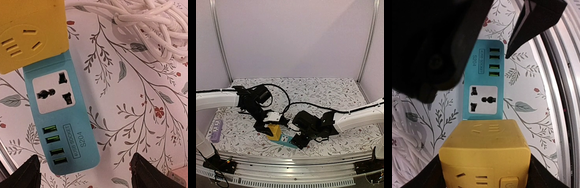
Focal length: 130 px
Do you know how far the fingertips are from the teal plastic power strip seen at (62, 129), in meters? 0.03 metres
